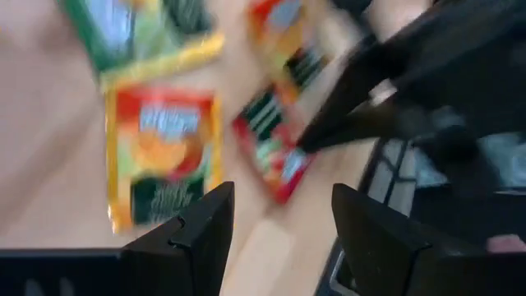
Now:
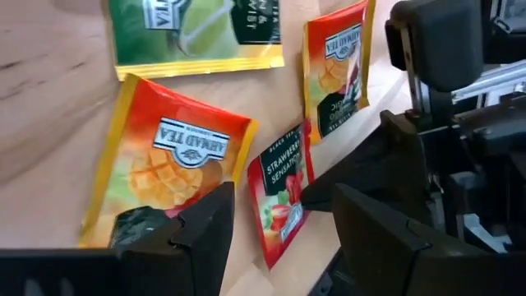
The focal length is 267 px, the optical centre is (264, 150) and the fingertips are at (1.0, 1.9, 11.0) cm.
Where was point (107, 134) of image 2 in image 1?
[105, 131]
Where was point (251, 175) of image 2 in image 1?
[239, 127]
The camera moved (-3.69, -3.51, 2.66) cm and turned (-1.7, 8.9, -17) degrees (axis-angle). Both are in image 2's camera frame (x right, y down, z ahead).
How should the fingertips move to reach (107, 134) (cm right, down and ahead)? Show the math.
Same point in image 1: (105, 131)
Lens distortion: small
Without the rotation = (105, 131) rotated by (1.7, -8.9, 17) degrees = (58, 63)
Parallax in y = 63 - 134 = -71 px
Pixels from centre = 63 - 150 = -87 px
Depth = (focal length · move down - pixels from centre · move ahead) / parallax = (267 · (-3.51) - (-87) · 2.66) / (-71) = (-937.17 - (-231.42)) / (-71) = -705.75 / (-71) = 9.9 cm
Right of the camera = (x - centre x) · depth / focal length = (107 - 264) · 9.9 / 267 = -5.8 cm
Down from the camera = (y - centre y) · depth / focal length = (134 - 150) · 9.9 / 267 = -0.6 cm
From the fingertips = (right, down, depth) - fingertips = (-5.8, -0.6, 9.9) - (1.0, 1.9, 11.0) = (-6.8, -2.5, -1.1) cm
Between the fingers? no
